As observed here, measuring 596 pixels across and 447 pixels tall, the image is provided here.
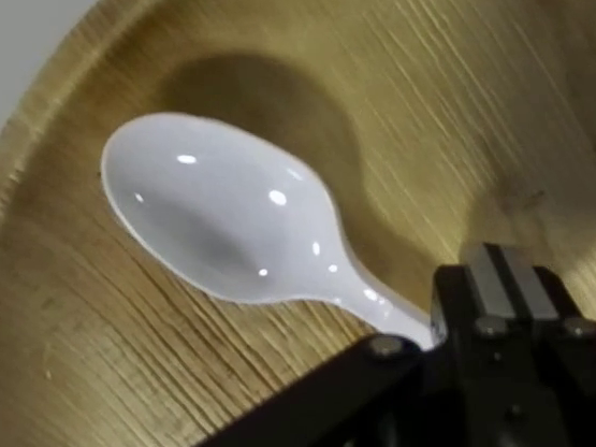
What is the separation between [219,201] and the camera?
0.571ft

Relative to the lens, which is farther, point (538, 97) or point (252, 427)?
point (538, 97)

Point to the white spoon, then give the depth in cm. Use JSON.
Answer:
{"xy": [224, 212], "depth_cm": 17.5}

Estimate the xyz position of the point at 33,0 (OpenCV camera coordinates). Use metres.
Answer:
(-0.064, -0.055, 0.184)

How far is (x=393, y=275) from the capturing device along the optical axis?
0.176 metres

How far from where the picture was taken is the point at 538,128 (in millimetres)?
169

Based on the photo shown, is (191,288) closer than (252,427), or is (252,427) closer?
(252,427)

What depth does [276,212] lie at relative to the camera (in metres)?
0.173

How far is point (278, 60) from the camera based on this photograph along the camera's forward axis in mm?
173

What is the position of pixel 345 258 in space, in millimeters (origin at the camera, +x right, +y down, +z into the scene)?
(11, 8, 171)

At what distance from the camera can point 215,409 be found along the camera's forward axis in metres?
0.185

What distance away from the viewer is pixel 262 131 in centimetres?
17.6

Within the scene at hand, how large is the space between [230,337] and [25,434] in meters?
0.056

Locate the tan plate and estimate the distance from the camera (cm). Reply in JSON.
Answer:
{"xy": [401, 46], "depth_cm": 17.1}

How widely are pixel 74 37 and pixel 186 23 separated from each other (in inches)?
0.94

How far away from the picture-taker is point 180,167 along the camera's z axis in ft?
0.562

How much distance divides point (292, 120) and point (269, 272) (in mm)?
37
